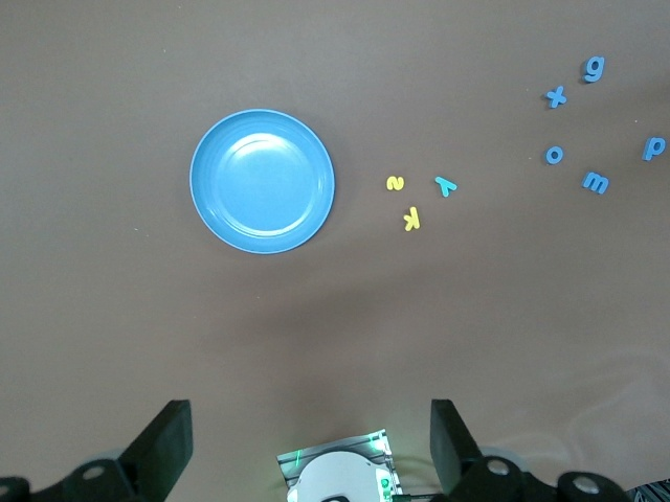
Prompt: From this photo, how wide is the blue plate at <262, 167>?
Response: 20 centimetres.

